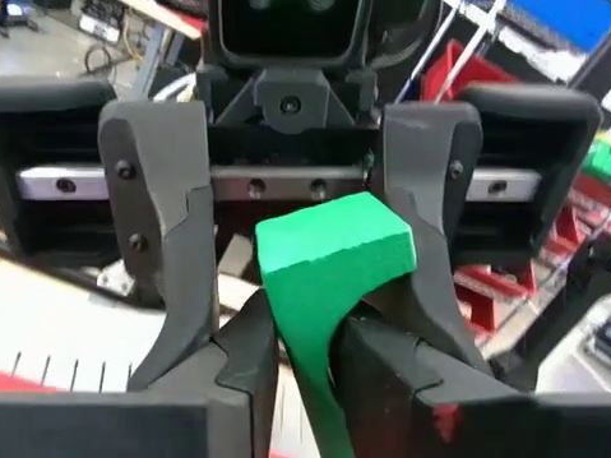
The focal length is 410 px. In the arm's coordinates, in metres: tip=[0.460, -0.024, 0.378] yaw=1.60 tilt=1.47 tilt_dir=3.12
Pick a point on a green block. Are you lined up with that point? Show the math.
Green block: pixel (334, 248)
Where the gripper would land, going straight down: (301, 305)
Error right in the image ~ -0.007 m (measured in the arm's xy plane; from this camera angle, the point appears right of the landing spot)
Error up in the image ~ -0.013 m (measured in the arm's xy plane; from this camera angle, the point appears above the landing spot)
Image right, in the arm's axes = (cos(yaw), sin(yaw)) = (cos(1.60), sin(1.60)) = (-0.029, 1.000)
Image up, in the arm's axes = (-sin(yaw), cos(yaw)) = (-1.000, -0.029)
Move = error right * image right + error up * image up = -0.007 * (-0.029, 1.000) + (-0.013) * (-1.000, -0.029) = (0.013, -0.007) m
Goal = tip + move = (0.460, -0.024) + (0.013, -0.007) = (0.473, -0.031) m
Distance to move = sqrt(0.013**2 + (-0.007)**2) = 0.015 m
Lined up (within 0.02 m)? 0.015 < 0.02, so yes
